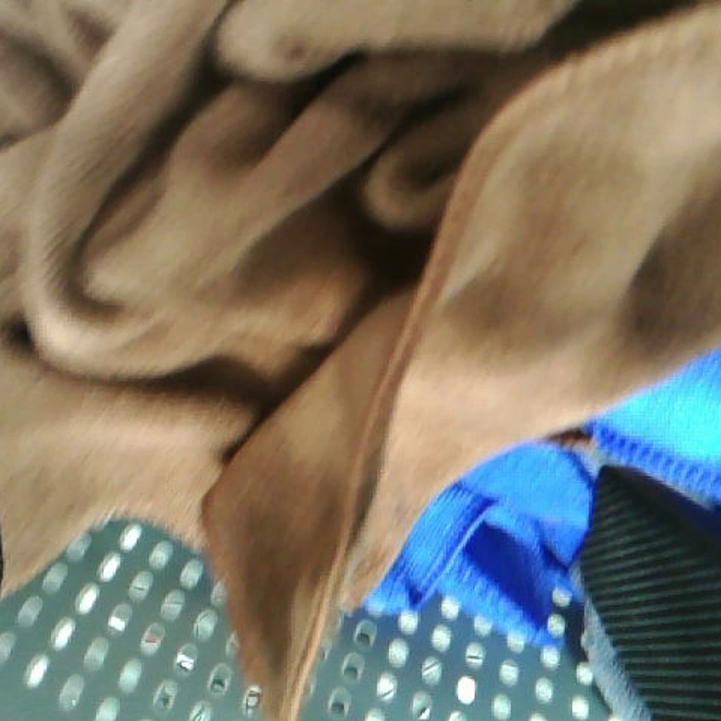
Right or left: which way to slide the gripper toward the blue cloth at (658, 437)? Answer in a sentence.
To line up with the blue cloth at (658, 437), the gripper must shift right.

How much up or down, in tool terms, separates the jaws' aim from the brown towel at (265, 256)? Answer in a sentence.
The gripper-frame vertical offset from the gripper line to the brown towel at (265, 256) comes out to 3.8 cm up.

What's the range from the camera to the blue cloth at (658, 437)? Answer in a sentence.
The distance from the camera to the blue cloth at (658, 437) is 16.6 cm.

how far do I still have to push forward to be even with the brown towel at (265, 256)
Answer in a sentence.
The approach depth from the fingertips to the brown towel at (265, 256) is about 2.5 cm.

